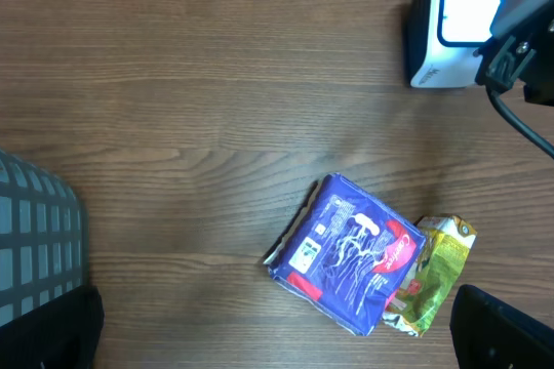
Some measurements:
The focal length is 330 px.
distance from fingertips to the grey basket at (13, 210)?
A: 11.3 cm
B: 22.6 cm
B
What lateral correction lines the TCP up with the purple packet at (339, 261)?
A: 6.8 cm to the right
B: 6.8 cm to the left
A
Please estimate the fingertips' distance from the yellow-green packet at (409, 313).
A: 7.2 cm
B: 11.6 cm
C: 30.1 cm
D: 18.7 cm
C
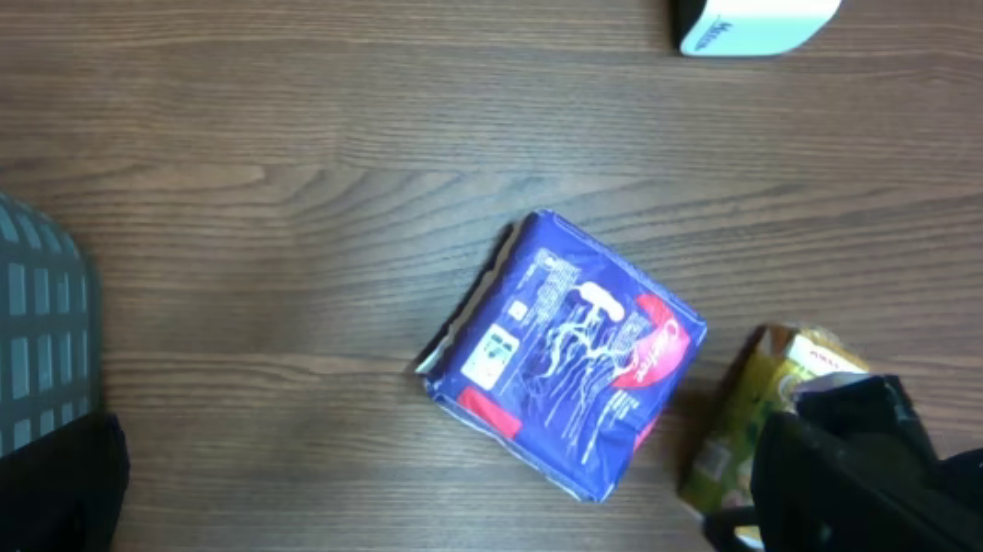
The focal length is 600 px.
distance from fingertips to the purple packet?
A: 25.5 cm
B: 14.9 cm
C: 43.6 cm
A
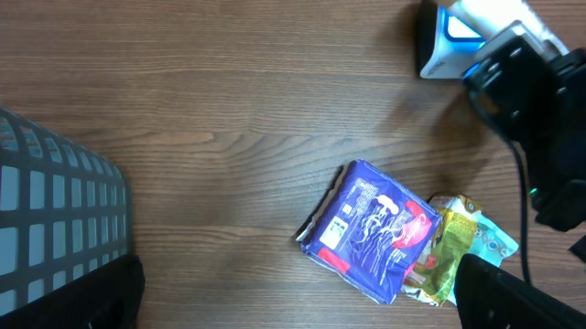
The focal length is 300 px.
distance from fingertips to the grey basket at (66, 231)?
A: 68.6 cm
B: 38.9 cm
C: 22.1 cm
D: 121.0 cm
C
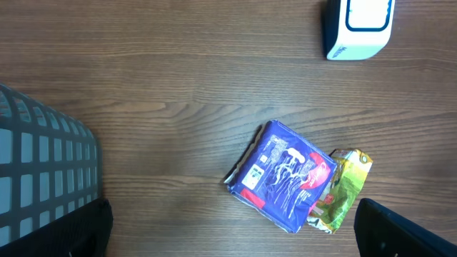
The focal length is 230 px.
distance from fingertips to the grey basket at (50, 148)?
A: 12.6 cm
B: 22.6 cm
B
